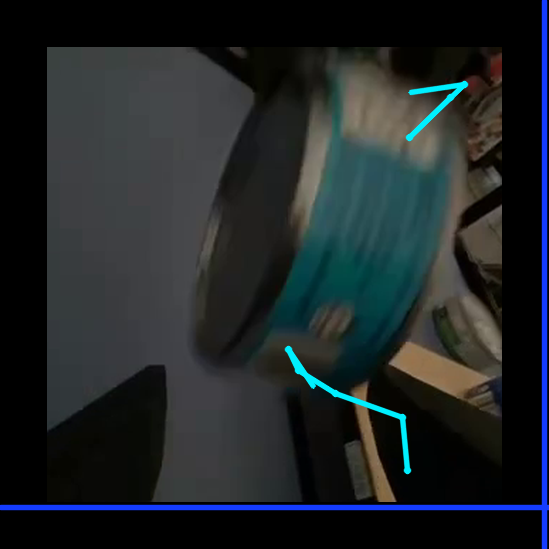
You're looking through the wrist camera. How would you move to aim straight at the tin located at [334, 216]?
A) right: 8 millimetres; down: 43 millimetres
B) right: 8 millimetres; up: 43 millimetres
B

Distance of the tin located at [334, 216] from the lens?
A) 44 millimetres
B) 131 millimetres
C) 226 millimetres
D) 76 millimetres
D

